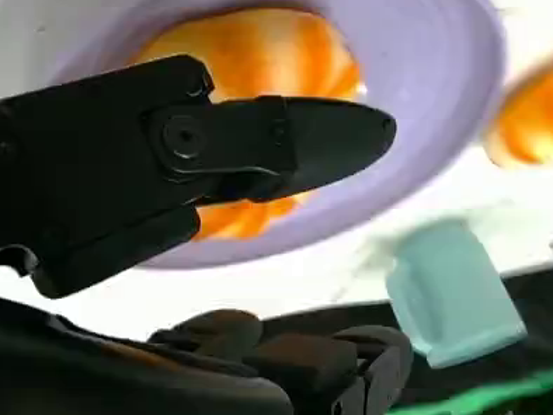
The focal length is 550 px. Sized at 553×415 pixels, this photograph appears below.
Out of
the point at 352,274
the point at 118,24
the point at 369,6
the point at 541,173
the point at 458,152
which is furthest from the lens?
the point at 352,274

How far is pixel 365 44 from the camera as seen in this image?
0.712ft

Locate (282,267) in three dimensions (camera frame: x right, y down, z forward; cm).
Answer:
(0.5, 4.6, 41.9)

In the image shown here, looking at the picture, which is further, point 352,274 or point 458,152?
point 352,274

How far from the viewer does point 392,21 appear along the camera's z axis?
20.9cm

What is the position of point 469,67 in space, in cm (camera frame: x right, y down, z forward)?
(8.0, -5.8, 23.0)

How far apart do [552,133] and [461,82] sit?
6.9 cm

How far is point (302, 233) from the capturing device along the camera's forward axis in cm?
31.8

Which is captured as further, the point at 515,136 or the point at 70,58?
the point at 515,136

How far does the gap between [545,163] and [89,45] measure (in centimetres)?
23.2

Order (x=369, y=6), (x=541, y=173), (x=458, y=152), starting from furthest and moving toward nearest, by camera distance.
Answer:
(x=541, y=173) > (x=458, y=152) > (x=369, y=6)

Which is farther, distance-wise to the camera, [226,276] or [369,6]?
[226,276]

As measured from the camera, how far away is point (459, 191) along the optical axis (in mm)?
384

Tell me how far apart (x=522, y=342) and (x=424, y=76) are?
0.818m

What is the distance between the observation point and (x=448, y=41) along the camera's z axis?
220 mm

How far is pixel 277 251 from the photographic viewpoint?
1.048 ft

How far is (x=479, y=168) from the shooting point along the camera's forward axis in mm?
359

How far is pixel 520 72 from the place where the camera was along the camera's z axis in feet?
0.890

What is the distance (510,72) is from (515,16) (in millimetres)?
38

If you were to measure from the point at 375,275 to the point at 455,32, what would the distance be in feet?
1.028

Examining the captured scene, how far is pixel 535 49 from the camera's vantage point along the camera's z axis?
10.22 inches

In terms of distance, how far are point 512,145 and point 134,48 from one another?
203 mm

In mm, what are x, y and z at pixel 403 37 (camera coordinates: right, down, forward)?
(50, -66, 218)
